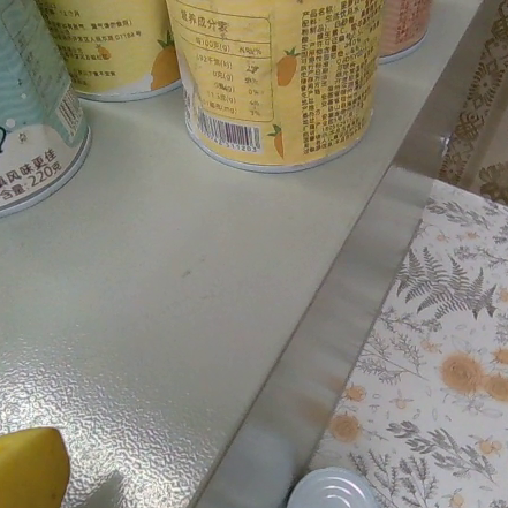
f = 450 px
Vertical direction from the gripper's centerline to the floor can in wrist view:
down
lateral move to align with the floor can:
right 4.0 centimeters
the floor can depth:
36.0 centimeters
